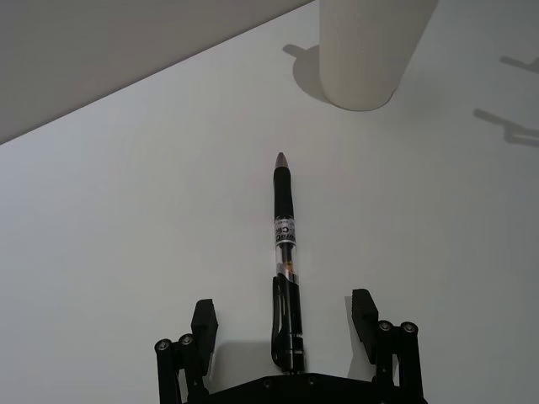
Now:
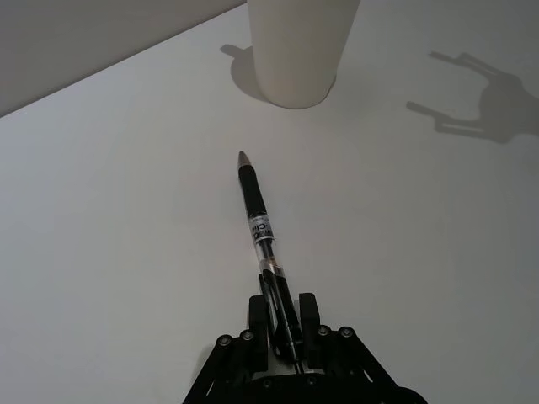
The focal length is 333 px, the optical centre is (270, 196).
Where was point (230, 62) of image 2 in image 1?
[292, 62]
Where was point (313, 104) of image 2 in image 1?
[375, 107]
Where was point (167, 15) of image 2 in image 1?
[232, 14]
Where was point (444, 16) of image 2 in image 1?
[519, 18]
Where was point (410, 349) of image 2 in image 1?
[470, 369]
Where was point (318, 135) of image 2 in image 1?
[379, 139]
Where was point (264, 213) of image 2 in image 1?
moved
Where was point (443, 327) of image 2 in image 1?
[508, 350]
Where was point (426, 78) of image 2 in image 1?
[496, 85]
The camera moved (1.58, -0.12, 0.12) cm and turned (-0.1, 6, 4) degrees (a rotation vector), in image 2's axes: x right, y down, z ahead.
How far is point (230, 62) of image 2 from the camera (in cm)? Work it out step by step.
In image 1: (292, 62)
Lens distortion: small
Corrected for the turn = (292, 62) rotated by (0.1, -6, -4) degrees = (248, 61)
Shift in x = 248 - 230 = 18 px
Pixels from centre = 248 - 270 = -22 px
Depth = (focal length * move right - pixels from centre * move ahead) / shift = (333 * 1.58 - (-22) * 0.12) / 18 = (526.14 - (-2.64)) / 18 = 528.78 / 18 = 29.4 cm
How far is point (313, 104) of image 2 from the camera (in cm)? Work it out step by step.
In image 1: (375, 107)
Lens distortion: small
Corrected for the turn = (375, 107) rotated by (0.1, -6, -4) degrees = (332, 103)
Shift in x = 332 - 313 = 19 px
Pixels from centre = 332 - 270 = 62 px
Depth = (focal length * move right - pixels from centre * move ahead) / shift = (333 * 1.58 - 62 * 0.12) / 19 = (526.14 - 7.44) / 19 = 518.7 / 19 = 27.3 cm
